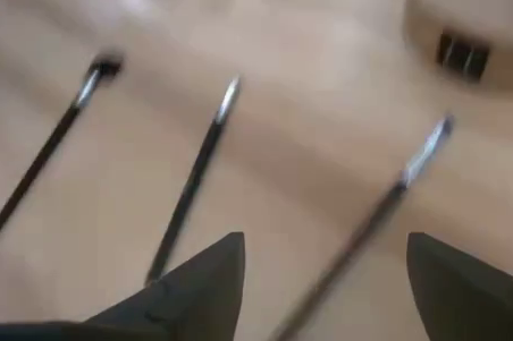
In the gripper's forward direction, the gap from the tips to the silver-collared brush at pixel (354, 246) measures 2 in.
